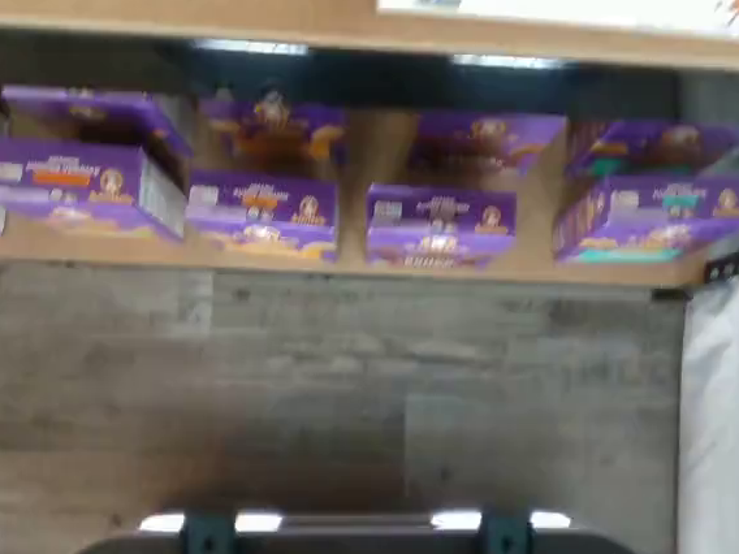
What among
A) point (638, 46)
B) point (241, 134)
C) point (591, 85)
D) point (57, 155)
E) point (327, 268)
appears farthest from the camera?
point (327, 268)

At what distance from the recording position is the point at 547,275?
940 mm

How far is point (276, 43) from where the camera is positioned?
29.2 centimetres

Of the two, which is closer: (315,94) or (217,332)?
(315,94)

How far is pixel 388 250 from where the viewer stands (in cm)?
83.1

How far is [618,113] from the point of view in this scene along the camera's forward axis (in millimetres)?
337

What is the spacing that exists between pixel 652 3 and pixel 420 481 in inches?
31.27

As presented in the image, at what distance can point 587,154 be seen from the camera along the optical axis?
867 mm

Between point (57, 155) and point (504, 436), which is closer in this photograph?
point (57, 155)

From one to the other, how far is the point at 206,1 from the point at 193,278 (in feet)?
2.427

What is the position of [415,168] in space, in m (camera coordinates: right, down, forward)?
(0.056, -0.130, 0.946)

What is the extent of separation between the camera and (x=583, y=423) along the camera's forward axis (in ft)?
3.237

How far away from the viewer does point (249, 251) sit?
896 mm

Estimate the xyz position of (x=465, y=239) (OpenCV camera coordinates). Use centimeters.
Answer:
(9.2, -3.6, 75.3)

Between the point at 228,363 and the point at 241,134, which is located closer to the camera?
the point at 241,134

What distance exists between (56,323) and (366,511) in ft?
1.484

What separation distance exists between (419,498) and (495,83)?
0.745 meters

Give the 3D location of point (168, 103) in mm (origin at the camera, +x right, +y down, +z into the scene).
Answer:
(-200, -173, 796)

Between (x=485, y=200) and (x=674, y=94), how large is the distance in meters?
0.420

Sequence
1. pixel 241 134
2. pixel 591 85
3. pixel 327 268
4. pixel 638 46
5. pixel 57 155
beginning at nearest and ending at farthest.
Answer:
pixel 638 46 < pixel 591 85 < pixel 57 155 < pixel 241 134 < pixel 327 268

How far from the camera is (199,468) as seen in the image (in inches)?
38.24

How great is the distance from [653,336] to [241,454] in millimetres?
545

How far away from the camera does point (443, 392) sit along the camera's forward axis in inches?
38.91
